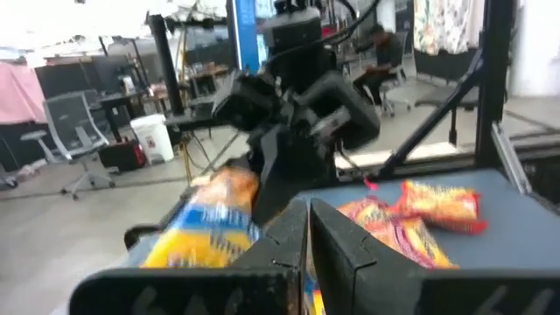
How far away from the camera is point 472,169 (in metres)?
0.631

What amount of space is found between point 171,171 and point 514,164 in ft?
11.743

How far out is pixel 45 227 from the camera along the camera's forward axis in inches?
106.72

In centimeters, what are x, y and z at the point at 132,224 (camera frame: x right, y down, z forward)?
(-133.1, 57.1, 250.1)

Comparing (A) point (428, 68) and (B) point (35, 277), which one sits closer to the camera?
(B) point (35, 277)

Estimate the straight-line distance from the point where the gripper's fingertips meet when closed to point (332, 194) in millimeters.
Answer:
549

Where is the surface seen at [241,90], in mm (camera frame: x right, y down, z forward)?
(-36, -60, 244)

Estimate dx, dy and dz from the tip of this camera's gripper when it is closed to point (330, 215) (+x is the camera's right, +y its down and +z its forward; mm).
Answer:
(5, -2, -22)

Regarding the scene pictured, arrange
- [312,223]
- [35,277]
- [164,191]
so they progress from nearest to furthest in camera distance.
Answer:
[312,223] → [35,277] → [164,191]

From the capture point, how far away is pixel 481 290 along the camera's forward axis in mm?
35

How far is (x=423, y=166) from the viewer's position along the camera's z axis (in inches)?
25.98

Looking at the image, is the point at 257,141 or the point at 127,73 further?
the point at 127,73

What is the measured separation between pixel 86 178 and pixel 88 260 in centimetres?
197.6

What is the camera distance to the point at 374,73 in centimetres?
378.7

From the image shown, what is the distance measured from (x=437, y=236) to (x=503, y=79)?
358mm

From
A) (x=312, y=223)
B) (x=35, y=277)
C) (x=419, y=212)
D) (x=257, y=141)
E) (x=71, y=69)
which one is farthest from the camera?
(x=71, y=69)

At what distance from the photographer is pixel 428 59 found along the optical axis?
442.3 cm

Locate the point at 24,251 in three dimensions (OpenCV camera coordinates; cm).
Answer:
(-218.6, 77.3, 237.4)

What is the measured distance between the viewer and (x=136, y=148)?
3.778m

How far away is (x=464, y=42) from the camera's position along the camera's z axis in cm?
376.4

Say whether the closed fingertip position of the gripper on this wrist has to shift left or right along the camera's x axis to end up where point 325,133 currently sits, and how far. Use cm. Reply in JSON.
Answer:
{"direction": "right", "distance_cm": 2.5}

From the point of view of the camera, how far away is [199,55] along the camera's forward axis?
385.3 cm

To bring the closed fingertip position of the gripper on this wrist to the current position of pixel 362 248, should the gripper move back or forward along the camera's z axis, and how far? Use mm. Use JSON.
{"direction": "back", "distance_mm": 43}

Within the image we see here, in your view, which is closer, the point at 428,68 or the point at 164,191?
the point at 164,191

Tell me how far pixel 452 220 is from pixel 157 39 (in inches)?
43.58

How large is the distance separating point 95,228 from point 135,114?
7.322 ft

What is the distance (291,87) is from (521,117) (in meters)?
3.828
